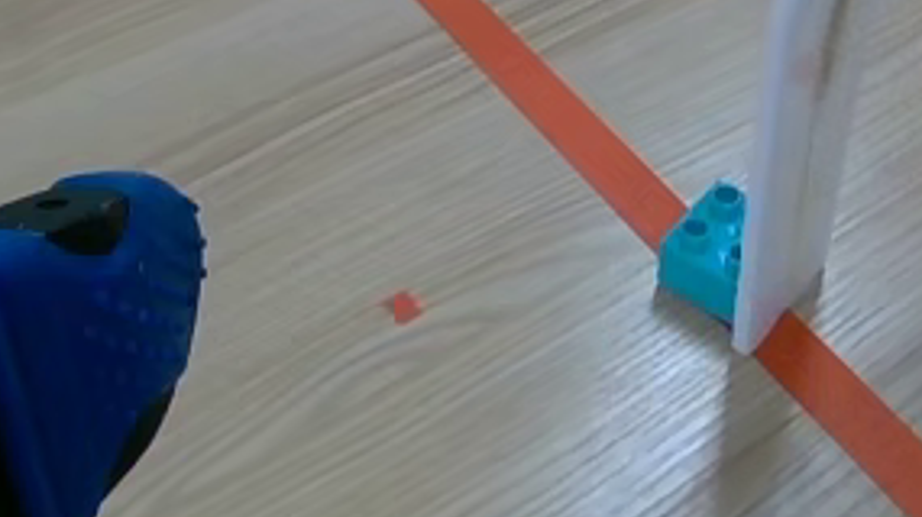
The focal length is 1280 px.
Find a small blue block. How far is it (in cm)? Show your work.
Position in the image: (700, 256)
Edges: (695, 305), (707, 196)
Apparent span = √((707 - 695)² + (305 - 196)²) = 110 px
Actual span ≈ 3.3 cm
Depth = focal length × actual span / apparent span = 1280 × 3.3 / 110 = 38.4 cm
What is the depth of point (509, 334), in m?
0.362
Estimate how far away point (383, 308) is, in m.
0.366
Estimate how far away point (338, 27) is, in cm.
44.1
